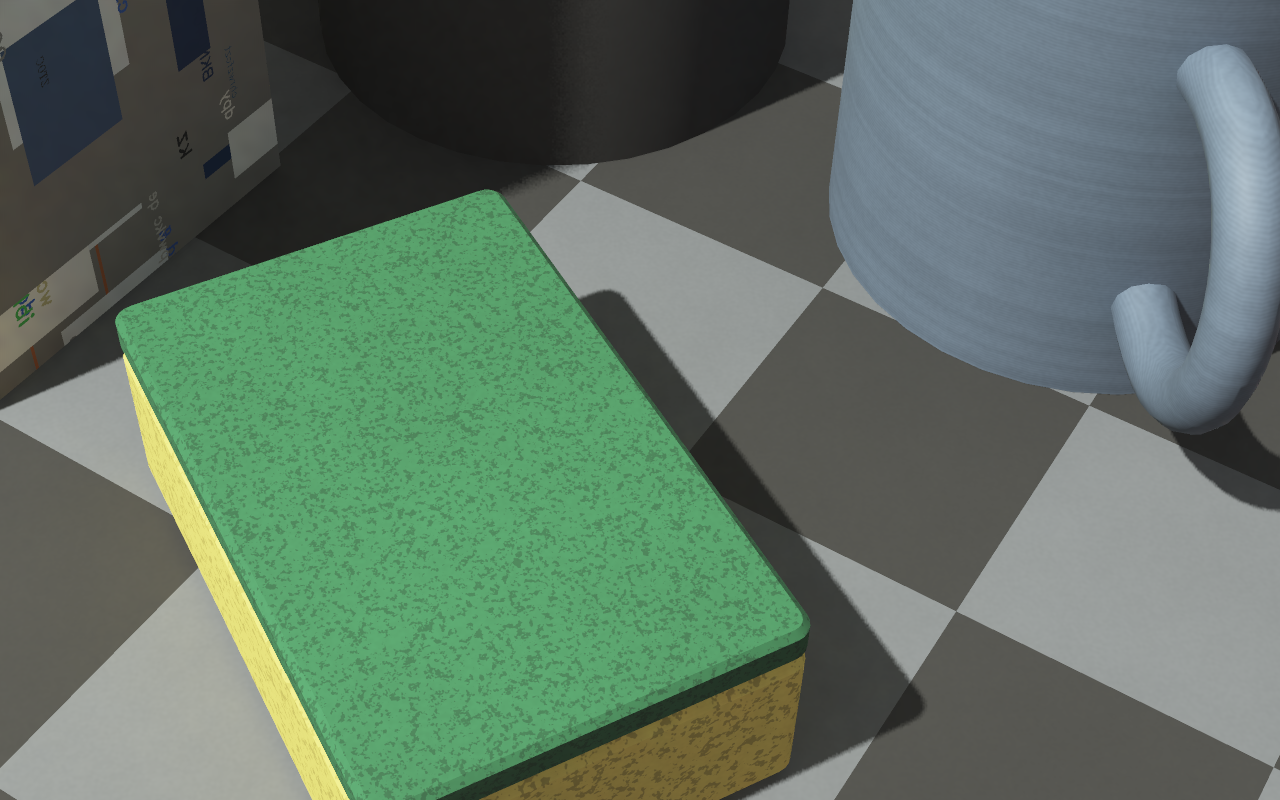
Checking: how far is the sponge at pixel (460, 526) from the mug at pixel (1071, 190), in mm? about 103 millimetres
Where along the depth axis is the mug at pixel (1071, 190), counting from the camera, in mm? about 291 millimetres
How far from the camera would you say the sponge at pixel (460, 526) is, in mm? about 256 millimetres
